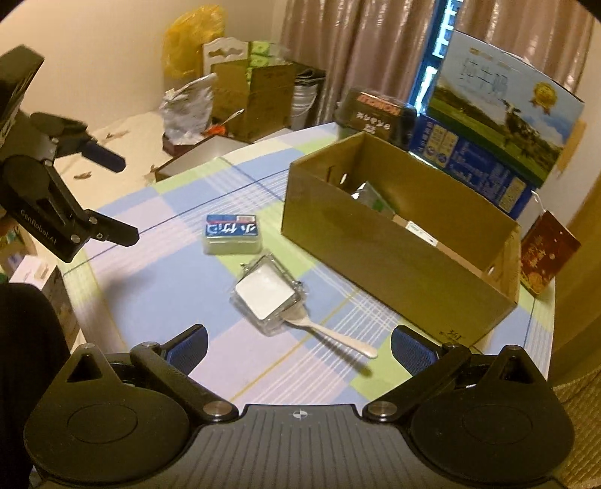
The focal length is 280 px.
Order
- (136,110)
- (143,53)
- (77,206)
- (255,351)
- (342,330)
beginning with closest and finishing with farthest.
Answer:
(77,206), (255,351), (342,330), (143,53), (136,110)

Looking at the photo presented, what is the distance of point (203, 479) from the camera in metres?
0.035

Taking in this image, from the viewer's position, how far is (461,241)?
468 mm

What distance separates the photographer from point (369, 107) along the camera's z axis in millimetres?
549

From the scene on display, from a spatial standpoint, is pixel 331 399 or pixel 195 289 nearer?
pixel 331 399

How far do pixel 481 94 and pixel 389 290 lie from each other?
0.403 meters

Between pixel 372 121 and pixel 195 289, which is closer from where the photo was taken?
pixel 195 289

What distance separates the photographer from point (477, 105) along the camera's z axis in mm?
386

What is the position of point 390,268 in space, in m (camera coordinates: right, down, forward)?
(0.115, 0.011, 0.345)

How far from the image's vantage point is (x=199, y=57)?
1.156 m

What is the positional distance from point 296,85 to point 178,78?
2.309 feet

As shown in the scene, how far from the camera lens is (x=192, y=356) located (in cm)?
10.4

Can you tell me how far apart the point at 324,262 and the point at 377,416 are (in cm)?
36.9

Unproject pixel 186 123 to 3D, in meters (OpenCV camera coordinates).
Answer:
(-0.516, -0.619, 1.088)

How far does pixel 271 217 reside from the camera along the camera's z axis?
478mm

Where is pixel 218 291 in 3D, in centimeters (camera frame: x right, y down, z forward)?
(-10.8, 4.1, 35.7)

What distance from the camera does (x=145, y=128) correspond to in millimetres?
1248

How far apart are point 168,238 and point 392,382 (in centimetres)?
38.0

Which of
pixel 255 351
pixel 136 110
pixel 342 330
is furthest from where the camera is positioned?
pixel 136 110

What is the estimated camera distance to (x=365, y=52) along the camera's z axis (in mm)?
1298

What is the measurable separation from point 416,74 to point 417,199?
3.928ft

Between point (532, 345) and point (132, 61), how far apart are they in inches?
81.59

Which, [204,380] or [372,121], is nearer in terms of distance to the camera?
[204,380]
